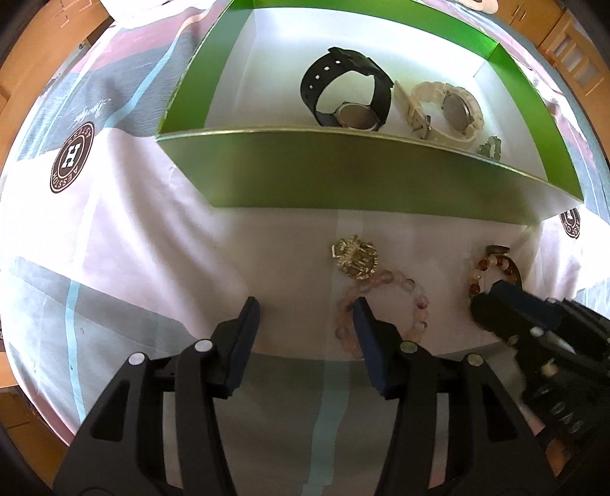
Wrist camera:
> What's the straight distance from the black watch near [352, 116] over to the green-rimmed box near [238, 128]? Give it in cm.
11.3 centimetres
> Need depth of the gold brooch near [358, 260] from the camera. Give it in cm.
13.1 centimetres
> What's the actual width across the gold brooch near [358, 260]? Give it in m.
0.027 metres
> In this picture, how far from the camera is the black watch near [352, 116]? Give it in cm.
14.9 centimetres
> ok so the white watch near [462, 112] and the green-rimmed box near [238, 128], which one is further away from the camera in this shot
the white watch
